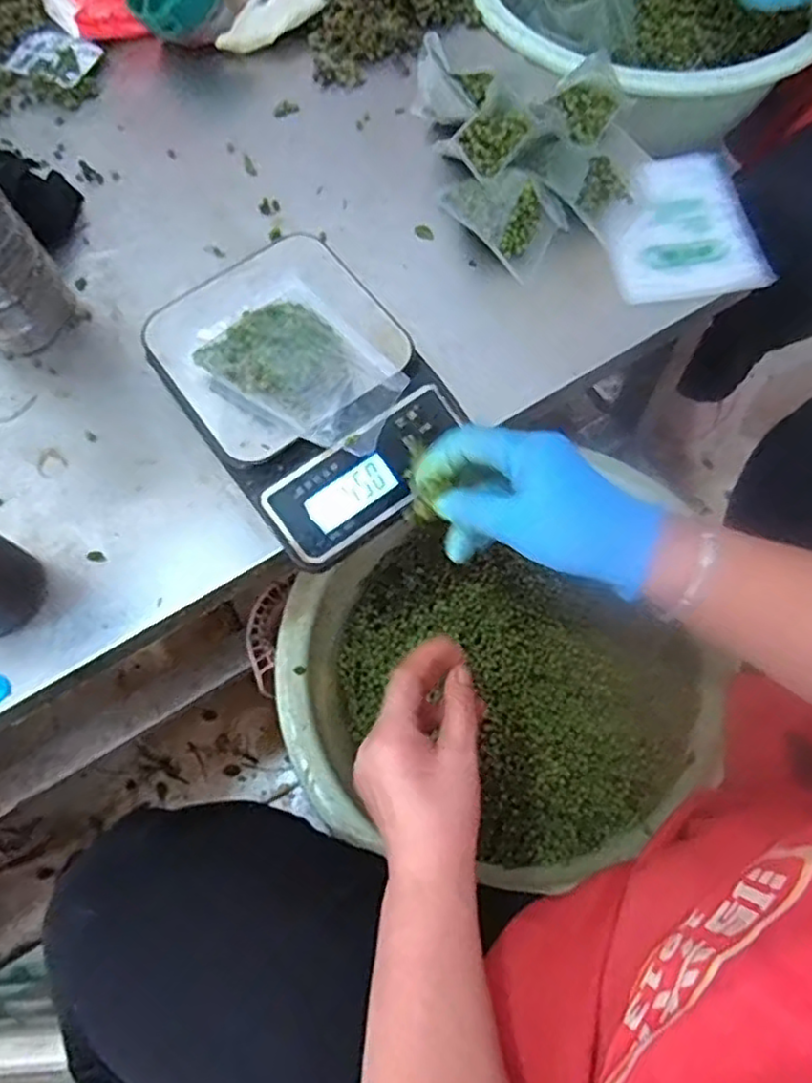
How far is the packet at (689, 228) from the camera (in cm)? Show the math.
Edges: (605, 247), (760, 247)
Actual size ≈ 12.4 cm
Size in pixels = 760 − 605 = 155 px
Focal length ≈ 690 px
Depth = focal length × actual size ÷ size in pixels = 690 × 12.4 ÷ 155 = 55.2 cm
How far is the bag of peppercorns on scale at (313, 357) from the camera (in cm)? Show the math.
Edges: (227, 323), (373, 447)
Actual size ≈ 12.2 cm
Size in pixels = √((373 − 227)² + (447 − 323)²) = 192 px
Depth = focal length × actual size ÷ size in pixels = 690 × 12.2 ÷ 192 = 43.8 cm
